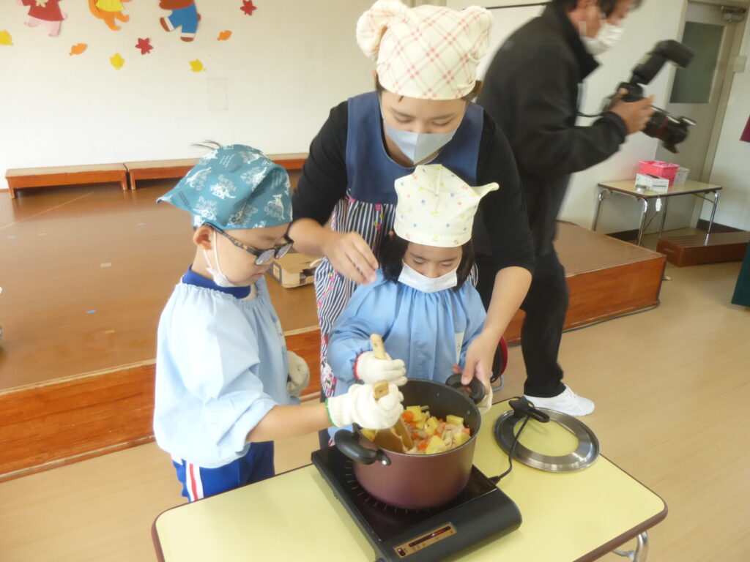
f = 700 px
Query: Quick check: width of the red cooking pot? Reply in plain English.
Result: The red cooking pot has a width of 0.22 meters.
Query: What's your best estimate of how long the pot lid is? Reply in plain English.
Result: The maximum extent of the pot lid is roughly 0.23 meters.
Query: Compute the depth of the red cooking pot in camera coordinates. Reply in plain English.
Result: The depth of the red cooking pot is 1.21 meters.
